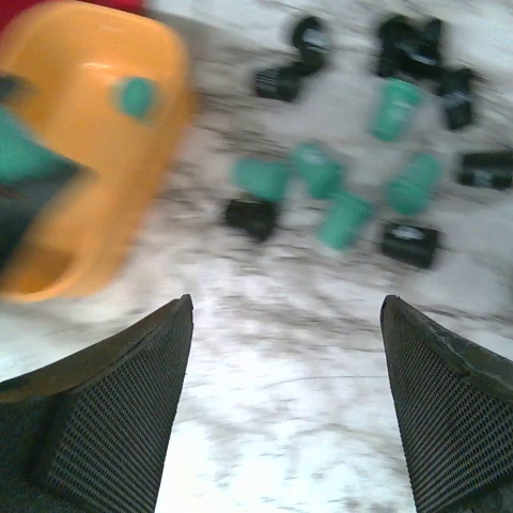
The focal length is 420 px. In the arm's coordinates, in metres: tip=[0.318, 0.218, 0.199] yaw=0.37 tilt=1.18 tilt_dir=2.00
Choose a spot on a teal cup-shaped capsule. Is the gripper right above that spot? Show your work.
Teal cup-shaped capsule: at (401, 100)
Where the gripper would land: (322, 352)
Error right in the image ~ 0.071 m
Error up in the image ~ 0.188 m
Image right, in the arm's axes = (cos(yaw), sin(yaw)) = (cos(0.37), sin(0.37)) = (0.932, 0.362)
Image up, in the arm's axes = (-sin(yaw), cos(yaw)) = (-0.362, 0.932)
Move = error right * image right + error up * image up = 0.071 * (0.932, 0.362) + 0.188 * (-0.362, 0.932) = (-0.002, 0.201) m
Goal = tip + move = (0.318, 0.218) + (-0.002, 0.201) = (0.316, 0.419) m
Distance to move = sqrt((-0.002)**2 + 0.201**2) = 0.201 m
Lined up (within 0.02 m)? 0.201 >= 0.02, so no
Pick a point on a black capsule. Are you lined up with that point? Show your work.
Black capsule: at (488, 170)
Where the gripper would land: (322, 352)
Error right in the image ~ 0.129 m
Error up in the image ~ 0.126 m
Image right, in the arm's axes = (cos(yaw), sin(yaw)) = (cos(0.37), sin(0.37)) = (0.932, 0.362)
Image up, in the arm's axes = (-sin(yaw), cos(yaw)) = (-0.362, 0.932)
Move = error right * image right + error up * image up = 0.129 * (0.932, 0.362) + 0.126 * (-0.362, 0.932) = (0.075, 0.164) m
Goal = tip + move = (0.318, 0.218) + (0.075, 0.164) = (0.393, 0.382) m
Distance to move = sqrt(0.075**2 + 0.164**2) = 0.180 m
Lined up (within 0.02 m)? 0.180 >= 0.02, so no
